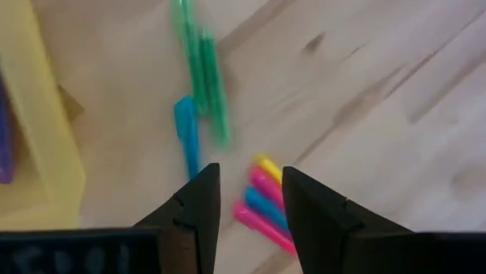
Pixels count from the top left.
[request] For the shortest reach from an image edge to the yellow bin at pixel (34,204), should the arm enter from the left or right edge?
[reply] Left
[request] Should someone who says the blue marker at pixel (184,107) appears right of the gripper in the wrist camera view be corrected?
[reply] Yes
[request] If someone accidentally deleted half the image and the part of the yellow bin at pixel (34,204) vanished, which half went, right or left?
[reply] Left
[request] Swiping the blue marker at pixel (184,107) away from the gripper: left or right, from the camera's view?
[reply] Left
